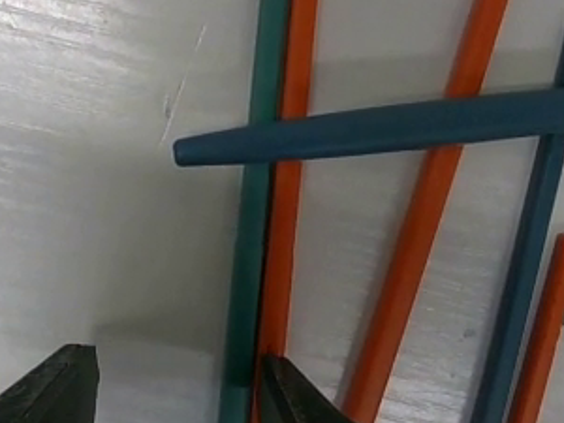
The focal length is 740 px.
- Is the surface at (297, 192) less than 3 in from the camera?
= Nope
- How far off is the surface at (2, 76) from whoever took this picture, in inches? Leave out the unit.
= 5.3
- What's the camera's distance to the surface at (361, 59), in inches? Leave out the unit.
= 5.6
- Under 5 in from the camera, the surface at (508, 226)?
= Nope
